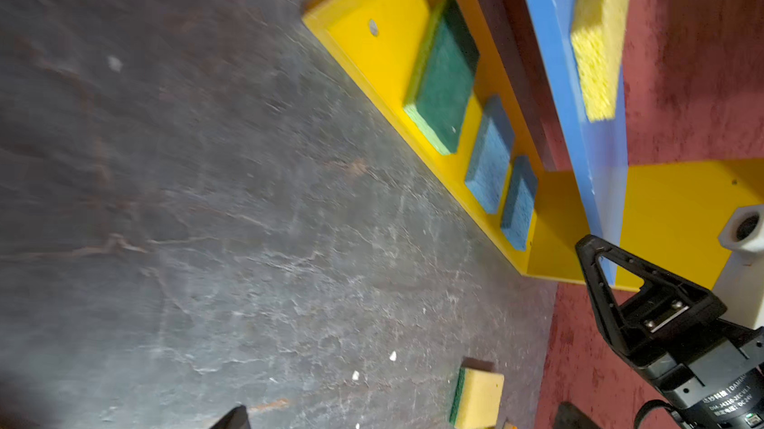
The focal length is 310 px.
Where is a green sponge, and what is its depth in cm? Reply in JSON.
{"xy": [443, 76], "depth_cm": 27.5}
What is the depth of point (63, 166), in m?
0.124
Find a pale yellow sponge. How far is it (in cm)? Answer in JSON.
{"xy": [597, 52], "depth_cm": 18.0}
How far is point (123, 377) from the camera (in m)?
0.143
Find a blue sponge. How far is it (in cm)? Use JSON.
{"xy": [491, 153], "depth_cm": 37.5}
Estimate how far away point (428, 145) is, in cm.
29.7
